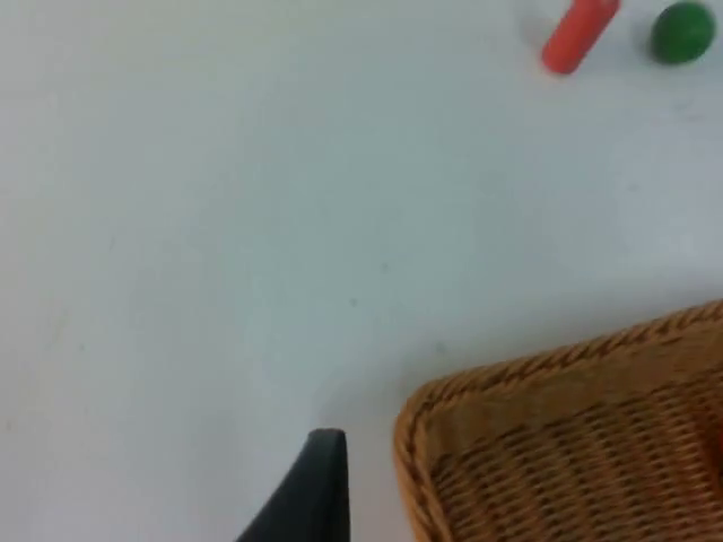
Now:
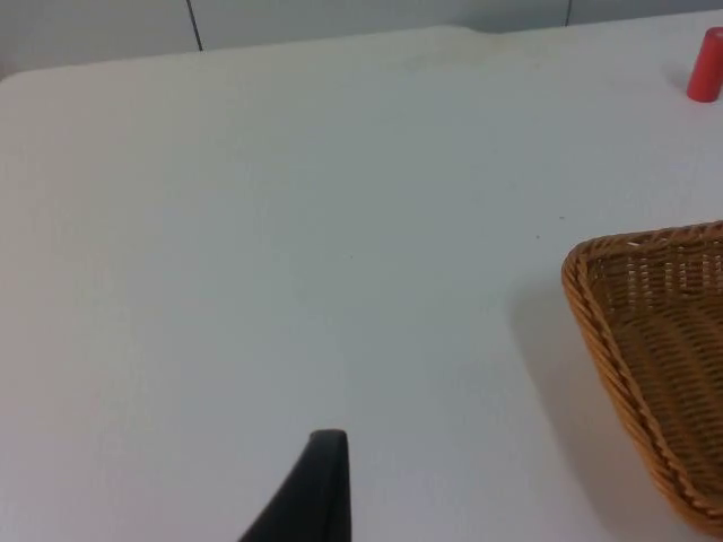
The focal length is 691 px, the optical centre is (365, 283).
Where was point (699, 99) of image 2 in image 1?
[554, 69]
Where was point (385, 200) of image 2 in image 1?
[137, 228]
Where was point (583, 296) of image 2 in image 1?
[419, 488]
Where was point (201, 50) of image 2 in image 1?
out of view
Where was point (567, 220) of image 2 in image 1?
[392, 270]
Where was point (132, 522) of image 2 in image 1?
out of view
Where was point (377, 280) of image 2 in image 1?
[124, 384]
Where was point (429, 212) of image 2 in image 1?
[205, 253]
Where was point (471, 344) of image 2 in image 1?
[261, 495]
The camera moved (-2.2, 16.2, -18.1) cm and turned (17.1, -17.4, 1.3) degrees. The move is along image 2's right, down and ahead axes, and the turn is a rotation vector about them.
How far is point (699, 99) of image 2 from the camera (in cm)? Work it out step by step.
In image 1: (554, 69)
Lens distortion: small
Corrected for the turn = (554, 69) rotated by (-17.1, 17.4, -1.3) degrees = (789, 262)
Shift in y = 262 - 99 = 163 px
Pixels from centre = 262 - 283 = -21 px
Depth = (focal length × move down - pixels from centre × move ahead) / shift = (691 × 16.2 - (-21) × (-18.1)) / 163 = (11194.2 - 380.1) / 163 = 10814.1 / 163 = 66.3 cm
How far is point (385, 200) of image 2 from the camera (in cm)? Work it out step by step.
In image 1: (137, 228)
Lens distortion: small
Corrected for the turn = (137, 228) rotated by (-17.1, 17.4, -1.3) degrees = (355, 439)
Shift in y = 439 - 200 = 239 px
Pixels from centre = 439 - 283 = 156 px
Depth = (focal length × move down - pixels from centre × move ahead) / shift = (691 × 16.2 - 156 × (-18.1)) / 239 = (11194.2 - (-2823.6)) / 239 = 14017.8 / 239 = 58.7 cm
